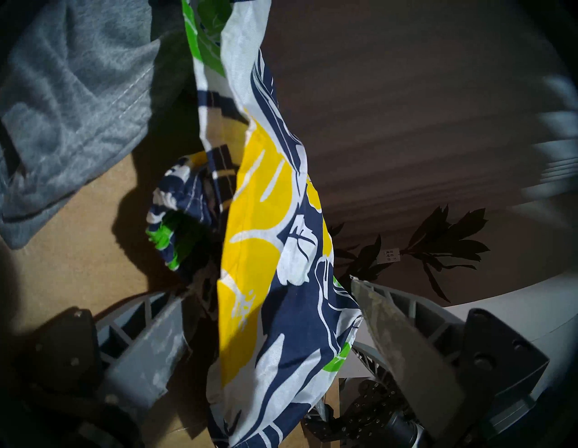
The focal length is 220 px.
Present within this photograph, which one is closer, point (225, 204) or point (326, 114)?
point (225, 204)

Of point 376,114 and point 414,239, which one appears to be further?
point 414,239

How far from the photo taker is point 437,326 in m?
0.07

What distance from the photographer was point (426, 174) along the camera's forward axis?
3.429 ft

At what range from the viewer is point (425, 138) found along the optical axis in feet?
2.90

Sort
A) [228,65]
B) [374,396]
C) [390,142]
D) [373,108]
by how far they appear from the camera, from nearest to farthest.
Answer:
[228,65], [374,396], [373,108], [390,142]

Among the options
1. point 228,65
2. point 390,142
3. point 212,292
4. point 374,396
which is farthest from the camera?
point 390,142

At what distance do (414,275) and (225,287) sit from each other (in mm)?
1350

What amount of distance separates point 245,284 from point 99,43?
101mm

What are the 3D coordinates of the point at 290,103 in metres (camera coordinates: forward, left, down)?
(0.791, -0.022, -0.445)

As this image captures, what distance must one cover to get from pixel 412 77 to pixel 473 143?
0.49 meters

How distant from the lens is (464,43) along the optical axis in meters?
0.56

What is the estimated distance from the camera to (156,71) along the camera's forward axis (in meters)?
0.08

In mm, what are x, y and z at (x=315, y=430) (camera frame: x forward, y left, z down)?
(236, -38, 261)

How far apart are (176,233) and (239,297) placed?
0.116 feet

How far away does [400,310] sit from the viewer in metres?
0.08

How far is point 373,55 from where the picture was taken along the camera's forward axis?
64.8cm

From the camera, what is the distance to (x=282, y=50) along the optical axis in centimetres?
65.4

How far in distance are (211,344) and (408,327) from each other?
0.372ft

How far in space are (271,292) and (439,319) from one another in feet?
0.21

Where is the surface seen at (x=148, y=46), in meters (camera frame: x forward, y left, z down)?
(0.073, 0.055, -0.071)

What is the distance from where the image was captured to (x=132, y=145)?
0.09m

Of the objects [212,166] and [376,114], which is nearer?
[212,166]
